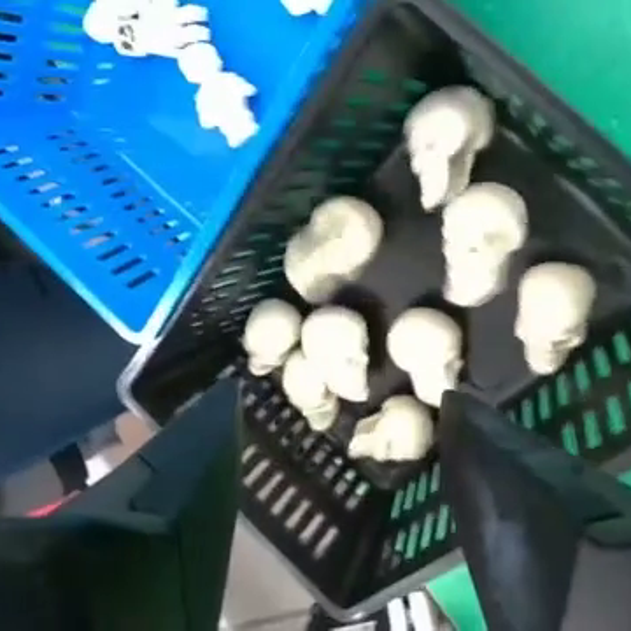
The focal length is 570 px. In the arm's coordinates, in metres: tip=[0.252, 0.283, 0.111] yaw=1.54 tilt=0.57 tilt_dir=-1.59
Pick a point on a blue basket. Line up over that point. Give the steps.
Blue basket: at (58, 158)
Going straight down, the gripper lands at: (466, 300)
Offset right in the image ~ -0.152 m
Offset up in the image ~ 0.035 m
Image right, in the arm's axes = (cos(yaw), sin(yaw)) = (cos(1.54), sin(1.54)) = (0.031, 1.000)
Image up, in the arm's axes = (-sin(yaw), cos(yaw)) = (-1.000, 0.031)
Move = offset right * image right + offset up * image up = -0.152 * (0.031, 1.000) + 0.035 * (-1.000, 0.031) = (-0.040, -0.151) m
New position = tip + move = (0.252, 0.283) + (-0.040, -0.151) = (0.212, 0.132) m
Length of the move = sqrt((-0.040)**2 + (-0.151)**2) = 0.156 m
Lined up already (within 0.02 m)? 0.156 >= 0.02, so no
